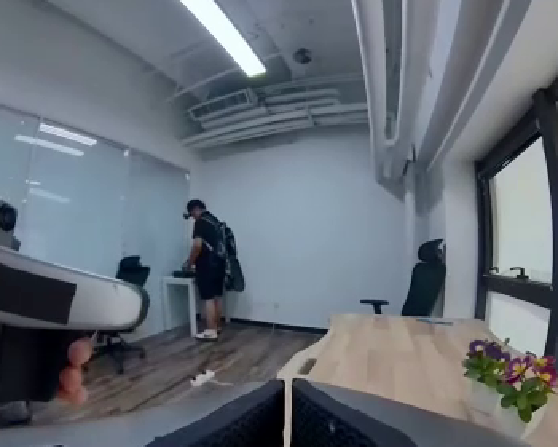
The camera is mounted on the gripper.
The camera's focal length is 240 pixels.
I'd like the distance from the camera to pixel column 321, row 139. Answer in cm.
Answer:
320 centimetres
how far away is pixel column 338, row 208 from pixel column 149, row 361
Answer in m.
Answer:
2.76 metres
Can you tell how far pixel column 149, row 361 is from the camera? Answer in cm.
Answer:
197 centimetres
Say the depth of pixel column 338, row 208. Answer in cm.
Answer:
300 centimetres
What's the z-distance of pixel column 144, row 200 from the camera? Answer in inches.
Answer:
116 inches
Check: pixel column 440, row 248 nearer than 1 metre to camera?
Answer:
No
